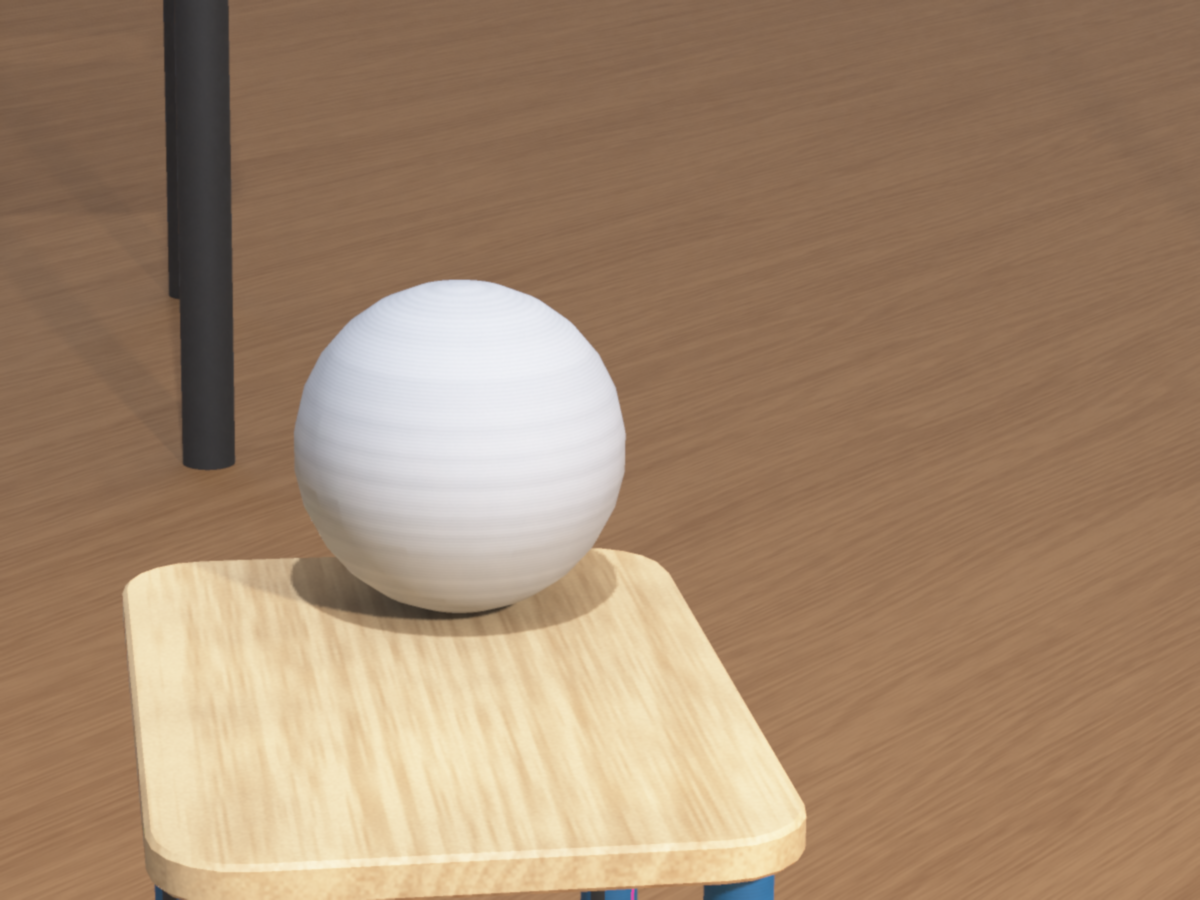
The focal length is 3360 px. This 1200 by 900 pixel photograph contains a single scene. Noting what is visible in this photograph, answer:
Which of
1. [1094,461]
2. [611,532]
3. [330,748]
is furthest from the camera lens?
[1094,461]

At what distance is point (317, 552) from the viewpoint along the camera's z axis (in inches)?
64.94

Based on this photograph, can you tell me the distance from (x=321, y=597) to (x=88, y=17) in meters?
2.61

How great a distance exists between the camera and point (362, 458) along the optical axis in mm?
647

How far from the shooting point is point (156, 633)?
0.67m

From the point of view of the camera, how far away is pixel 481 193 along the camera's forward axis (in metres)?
2.47

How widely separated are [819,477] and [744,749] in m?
1.18

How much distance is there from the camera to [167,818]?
1.884 feet

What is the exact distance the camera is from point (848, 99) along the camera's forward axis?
2867mm

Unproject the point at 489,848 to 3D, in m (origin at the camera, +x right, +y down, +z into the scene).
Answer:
(-0.019, 0.067, 0.564)

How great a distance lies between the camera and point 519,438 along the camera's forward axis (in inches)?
25.38

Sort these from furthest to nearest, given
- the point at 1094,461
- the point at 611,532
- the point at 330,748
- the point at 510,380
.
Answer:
the point at 1094,461
the point at 611,532
the point at 510,380
the point at 330,748

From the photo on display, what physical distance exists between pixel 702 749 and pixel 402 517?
0.261 feet

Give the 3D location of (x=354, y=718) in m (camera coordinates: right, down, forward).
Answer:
(-0.045, 0.050, 0.621)

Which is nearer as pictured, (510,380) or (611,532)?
(510,380)

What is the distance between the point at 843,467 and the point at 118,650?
1.522 ft

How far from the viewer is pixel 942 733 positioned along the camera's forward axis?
1426mm

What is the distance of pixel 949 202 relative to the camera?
2.47 meters

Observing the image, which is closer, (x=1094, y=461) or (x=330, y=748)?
(x=330, y=748)

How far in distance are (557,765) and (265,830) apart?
59 millimetres

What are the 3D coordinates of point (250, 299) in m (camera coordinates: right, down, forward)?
(-0.223, -0.096, 2.146)

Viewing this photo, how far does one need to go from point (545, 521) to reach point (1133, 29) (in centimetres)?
269.1
